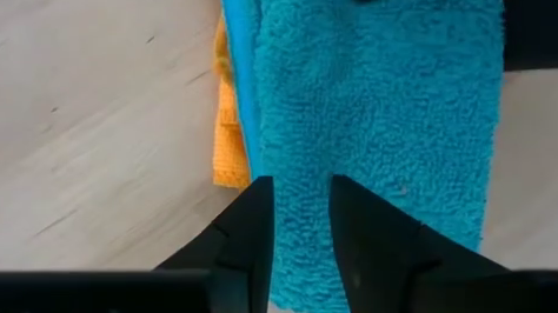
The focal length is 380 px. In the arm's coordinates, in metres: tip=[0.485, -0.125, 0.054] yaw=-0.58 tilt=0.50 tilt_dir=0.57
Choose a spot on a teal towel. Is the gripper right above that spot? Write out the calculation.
Teal towel: at (369, 78)
Where the gripper would land: (283, 192)
Error right in the picture ~ 0.026 m
Error up in the picture ~ 0.036 m
Picture right, in the arm's axes = (cos(yaw), sin(yaw)) = (cos(-0.58), sin(-0.58)) = (0.836, -0.548)
Picture up, in the arm's axes = (-sin(yaw), cos(yaw)) = (0.548, 0.836)
Move = error right * picture right + error up * picture up = 0.026 * (0.836, -0.548) + 0.036 * (0.548, 0.836) = (0.041, 0.016) m
Goal = tip + move = (0.485, -0.125) + (0.041, 0.016) = (0.526, -0.109) m
Distance to move = sqrt(0.041**2 + 0.016**2) = 0.044 m
Lined up (within 0.02 m)? 0.044 >= 0.02, so no
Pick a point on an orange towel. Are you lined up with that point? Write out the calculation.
Orange towel: at (230, 158)
Where the gripper would land: (283, 192)
Error right in the picture ~ -0.013 m
Error up in the picture ~ 0.011 m
Picture right, in the arm's axes = (cos(yaw), sin(yaw)) = (cos(-0.58), sin(-0.58)) = (0.836, -0.548)
Picture up, in the arm's axes = (-sin(yaw), cos(yaw)) = (0.548, 0.836)
Move = error right * picture right + error up * picture up = -0.013 * (0.836, -0.548) + 0.011 * (0.548, 0.836) = (-0.005, 0.016) m
Goal = tip + move = (0.485, -0.125) + (-0.005, 0.016) = (0.480, -0.109) m
Distance to move = sqrt((-0.005)**2 + 0.016**2) = 0.017 m
Lined up (within 0.02 m)? 0.017 < 0.02, so yes
